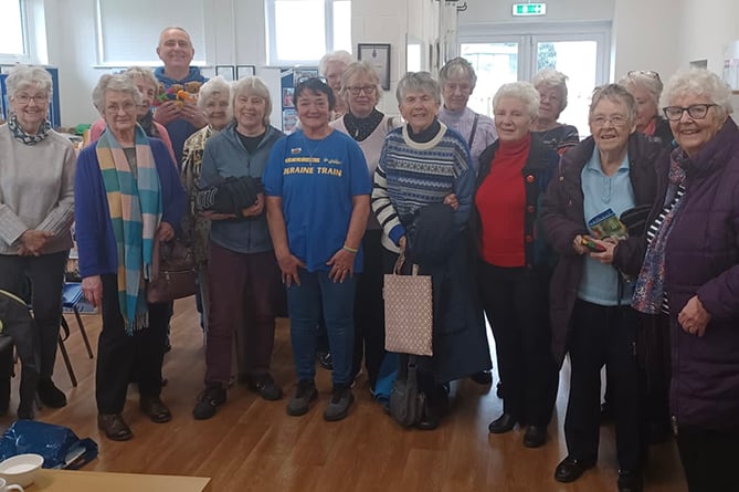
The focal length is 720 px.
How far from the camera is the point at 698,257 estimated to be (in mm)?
2008

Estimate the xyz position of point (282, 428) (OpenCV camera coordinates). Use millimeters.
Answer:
(-390, 814, 3219)

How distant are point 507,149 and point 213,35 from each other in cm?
580

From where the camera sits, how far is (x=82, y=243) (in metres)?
2.94

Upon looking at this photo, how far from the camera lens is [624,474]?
8.66 feet

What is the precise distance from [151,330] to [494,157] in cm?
169

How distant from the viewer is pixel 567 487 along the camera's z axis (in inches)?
106

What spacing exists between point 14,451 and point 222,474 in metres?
0.76

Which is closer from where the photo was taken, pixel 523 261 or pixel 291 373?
pixel 523 261

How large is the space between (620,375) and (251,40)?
6384mm

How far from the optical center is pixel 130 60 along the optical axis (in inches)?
320

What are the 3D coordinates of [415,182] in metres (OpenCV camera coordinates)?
(0.20, -0.27, 3.09)

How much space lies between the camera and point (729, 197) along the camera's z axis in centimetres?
196

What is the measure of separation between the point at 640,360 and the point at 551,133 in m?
1.35

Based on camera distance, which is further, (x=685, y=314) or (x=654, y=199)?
(x=654, y=199)

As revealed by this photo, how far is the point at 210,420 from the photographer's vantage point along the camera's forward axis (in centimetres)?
331

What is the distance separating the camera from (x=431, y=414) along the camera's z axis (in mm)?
3248

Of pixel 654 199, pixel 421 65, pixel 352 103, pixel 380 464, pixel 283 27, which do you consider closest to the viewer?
pixel 654 199

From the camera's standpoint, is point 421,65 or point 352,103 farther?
point 421,65

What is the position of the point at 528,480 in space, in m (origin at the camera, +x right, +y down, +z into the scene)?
(0.60, 0.89, 2.74)

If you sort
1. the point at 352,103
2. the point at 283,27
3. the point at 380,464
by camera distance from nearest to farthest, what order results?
the point at 380,464
the point at 352,103
the point at 283,27

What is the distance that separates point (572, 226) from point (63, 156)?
2247 mm

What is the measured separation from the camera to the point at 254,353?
361 centimetres
